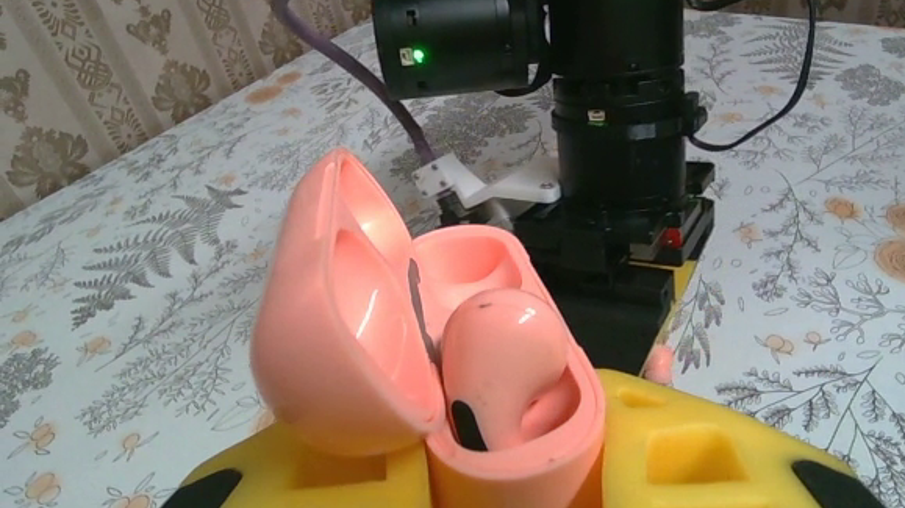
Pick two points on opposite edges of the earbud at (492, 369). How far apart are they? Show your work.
Physical span ≈ 1.4 cm
Edge pixels: (441, 369), (565, 369)
Apparent span = 565 - 441 = 124 px
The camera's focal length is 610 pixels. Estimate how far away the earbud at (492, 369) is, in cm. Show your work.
Distance from the camera = focal length × physical span / apparent span = 610 × 1.4 / 124 = 6.9 cm
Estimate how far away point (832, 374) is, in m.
0.301
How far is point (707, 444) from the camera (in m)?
0.068
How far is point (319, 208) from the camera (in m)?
0.074
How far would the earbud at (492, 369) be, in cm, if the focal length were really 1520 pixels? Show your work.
Distance from the camera = focal length × physical span / apparent span = 1520 × 1.4 / 124 = 17.2 cm
